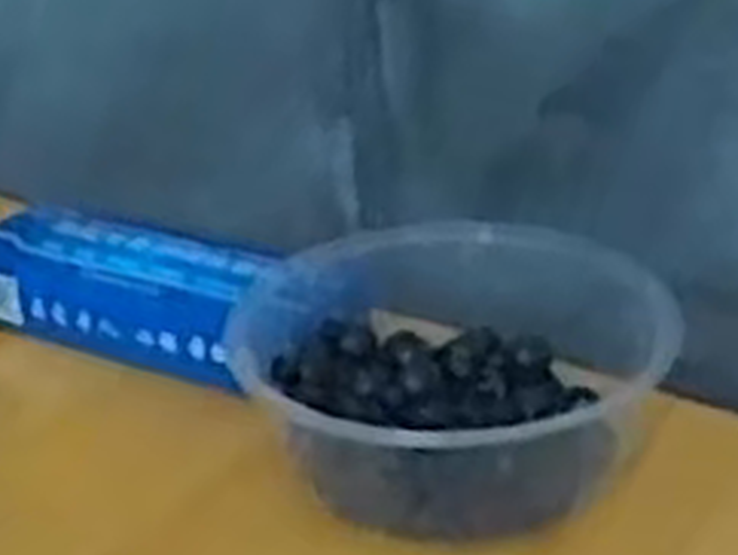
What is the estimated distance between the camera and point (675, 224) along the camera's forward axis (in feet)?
3.318

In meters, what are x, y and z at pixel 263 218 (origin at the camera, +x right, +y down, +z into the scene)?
(-0.063, -0.035, 1.098)

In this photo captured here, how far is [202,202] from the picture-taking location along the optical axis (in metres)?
1.068

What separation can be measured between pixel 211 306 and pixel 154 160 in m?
0.361

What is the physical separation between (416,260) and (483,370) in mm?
53

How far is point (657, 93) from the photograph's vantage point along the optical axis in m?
1.000

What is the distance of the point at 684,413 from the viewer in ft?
2.117

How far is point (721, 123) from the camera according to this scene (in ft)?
3.219

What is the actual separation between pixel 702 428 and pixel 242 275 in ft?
0.583

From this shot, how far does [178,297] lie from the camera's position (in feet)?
2.249

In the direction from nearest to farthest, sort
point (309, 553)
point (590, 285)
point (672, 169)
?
point (309, 553) → point (590, 285) → point (672, 169)

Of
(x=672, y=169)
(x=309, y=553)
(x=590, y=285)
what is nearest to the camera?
(x=309, y=553)

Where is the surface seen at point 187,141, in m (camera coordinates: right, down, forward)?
(-0.102, -0.076, 1.034)

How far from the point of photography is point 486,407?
24.49 inches

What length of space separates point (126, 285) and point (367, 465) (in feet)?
0.512

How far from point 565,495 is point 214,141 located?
1.641 ft

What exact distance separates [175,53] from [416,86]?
21.1 centimetres

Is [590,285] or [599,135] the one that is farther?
[599,135]

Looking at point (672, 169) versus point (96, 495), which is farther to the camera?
point (672, 169)

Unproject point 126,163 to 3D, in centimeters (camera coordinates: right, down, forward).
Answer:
(-13.3, -6.3, 101.3)

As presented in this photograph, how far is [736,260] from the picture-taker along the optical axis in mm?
1017

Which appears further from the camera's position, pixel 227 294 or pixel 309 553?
pixel 227 294

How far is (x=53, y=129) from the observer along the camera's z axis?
0.975 m
